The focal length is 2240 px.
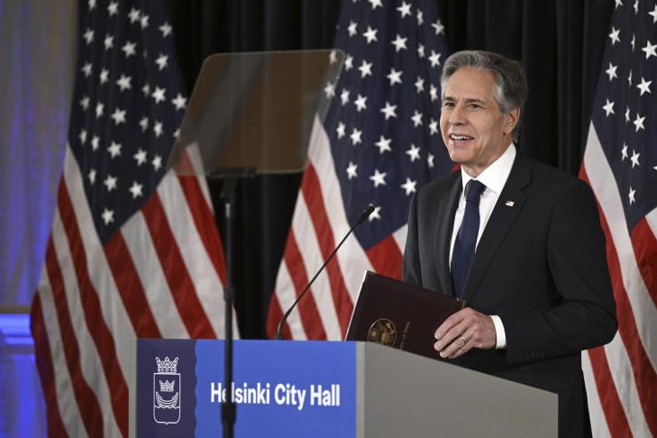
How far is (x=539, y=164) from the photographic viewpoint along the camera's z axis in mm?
5644

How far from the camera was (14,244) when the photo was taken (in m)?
11.5

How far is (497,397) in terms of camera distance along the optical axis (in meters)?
4.35

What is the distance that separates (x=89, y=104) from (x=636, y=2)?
126 inches

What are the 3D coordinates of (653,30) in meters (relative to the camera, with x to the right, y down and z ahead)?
(1.21, -0.70, 8.35)

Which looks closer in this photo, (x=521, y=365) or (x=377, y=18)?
(x=521, y=365)

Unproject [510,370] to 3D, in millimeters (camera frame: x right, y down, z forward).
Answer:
(427, 356, 5258)

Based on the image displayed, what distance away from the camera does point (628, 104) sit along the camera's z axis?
841cm

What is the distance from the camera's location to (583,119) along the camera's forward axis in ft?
30.1

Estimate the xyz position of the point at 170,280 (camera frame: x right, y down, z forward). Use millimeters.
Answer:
(-715, 280, 10186)

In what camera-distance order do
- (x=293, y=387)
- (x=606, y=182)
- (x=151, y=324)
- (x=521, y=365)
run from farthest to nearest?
(x=151, y=324) > (x=606, y=182) > (x=521, y=365) > (x=293, y=387)

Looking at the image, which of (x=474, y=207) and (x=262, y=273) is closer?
(x=474, y=207)

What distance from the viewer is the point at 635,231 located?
8.18m

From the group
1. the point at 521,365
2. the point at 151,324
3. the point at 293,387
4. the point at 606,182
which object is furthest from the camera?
the point at 151,324

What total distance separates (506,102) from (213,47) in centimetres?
508

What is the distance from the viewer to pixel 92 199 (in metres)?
10.6

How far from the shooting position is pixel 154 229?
1031 cm

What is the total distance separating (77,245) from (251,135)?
281 cm

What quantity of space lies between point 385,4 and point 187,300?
1636mm

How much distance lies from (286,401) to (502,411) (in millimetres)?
461

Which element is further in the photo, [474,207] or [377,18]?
[377,18]

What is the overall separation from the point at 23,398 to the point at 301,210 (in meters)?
2.42

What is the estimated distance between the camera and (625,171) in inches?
328
